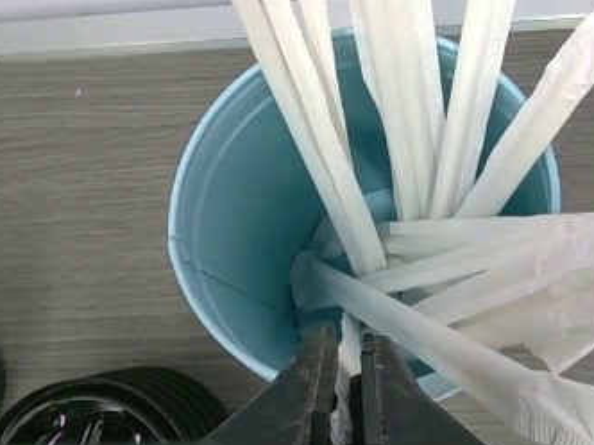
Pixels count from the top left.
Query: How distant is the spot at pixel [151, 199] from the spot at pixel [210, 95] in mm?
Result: 64
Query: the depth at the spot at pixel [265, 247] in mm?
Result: 265
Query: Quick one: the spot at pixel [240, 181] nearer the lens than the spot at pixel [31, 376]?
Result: Yep
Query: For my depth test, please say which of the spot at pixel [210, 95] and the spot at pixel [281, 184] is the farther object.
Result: spot at pixel [210, 95]
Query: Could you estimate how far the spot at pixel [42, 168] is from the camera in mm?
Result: 395
